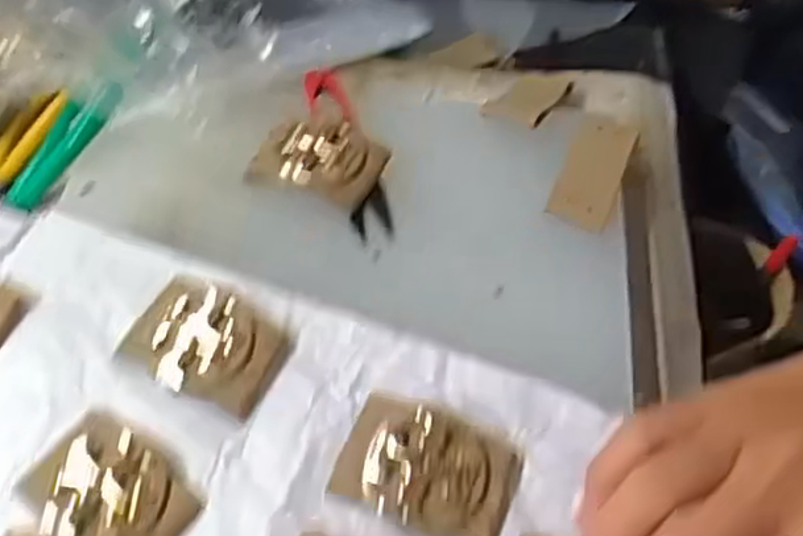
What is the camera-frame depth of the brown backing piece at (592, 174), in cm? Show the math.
Opposite edges: (615, 119), (574, 225)
Physical size parallel to the image plane ≈ 5.2 cm
Size in pixels = √((615 − 574)² + (225 − 119)²) = 114 px
Focal length ≈ 890 px
Distance from the camera = focal length × physical size / size in pixels = 890 × 5.2 / 114 = 40.6 cm
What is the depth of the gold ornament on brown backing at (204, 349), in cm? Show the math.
Opposite edges: (150, 305), (271, 386)
Physical size parallel to the image plane ≈ 5.8 cm
Size in pixels = √((271 − 150)² + (386 − 305)²) = 146 px
Distance from the camera = focal length × physical size / size in pixels = 890 × 5.8 / 146 = 35.4 cm
